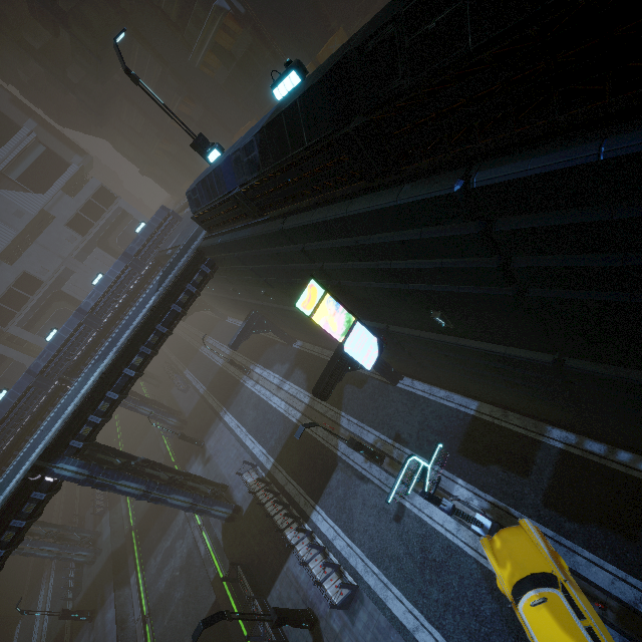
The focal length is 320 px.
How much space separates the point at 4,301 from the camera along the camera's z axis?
4284 centimetres

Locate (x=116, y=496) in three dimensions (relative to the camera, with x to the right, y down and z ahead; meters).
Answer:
(-23.39, 20.06, 36.78)

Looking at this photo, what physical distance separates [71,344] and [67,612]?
2074cm

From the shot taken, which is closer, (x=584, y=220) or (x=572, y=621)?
(x=584, y=220)

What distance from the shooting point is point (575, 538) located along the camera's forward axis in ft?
34.5

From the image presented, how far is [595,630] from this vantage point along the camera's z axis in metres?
8.20

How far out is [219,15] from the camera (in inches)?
812

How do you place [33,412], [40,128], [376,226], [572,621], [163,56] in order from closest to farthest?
[376,226], [572,621], [33,412], [163,56], [40,128]

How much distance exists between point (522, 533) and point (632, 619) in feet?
9.94

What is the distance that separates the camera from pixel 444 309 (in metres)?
9.23

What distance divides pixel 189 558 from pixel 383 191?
2871 cm

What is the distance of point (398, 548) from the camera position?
1381 centimetres

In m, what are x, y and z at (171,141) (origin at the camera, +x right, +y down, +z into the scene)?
(-18.98, -22.66, 40.62)

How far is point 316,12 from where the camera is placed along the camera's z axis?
21.0 metres

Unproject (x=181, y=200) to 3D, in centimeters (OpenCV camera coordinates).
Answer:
(-2163, -1869, 4962)

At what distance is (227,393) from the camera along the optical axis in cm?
3142

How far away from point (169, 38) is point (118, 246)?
3169 centimetres

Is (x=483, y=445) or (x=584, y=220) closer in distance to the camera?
(x=584, y=220)

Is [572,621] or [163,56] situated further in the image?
[163,56]

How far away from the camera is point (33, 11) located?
90.3 ft

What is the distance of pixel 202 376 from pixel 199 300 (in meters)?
9.64

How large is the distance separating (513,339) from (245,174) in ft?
29.4

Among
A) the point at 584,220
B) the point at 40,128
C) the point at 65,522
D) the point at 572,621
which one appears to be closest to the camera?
the point at 584,220
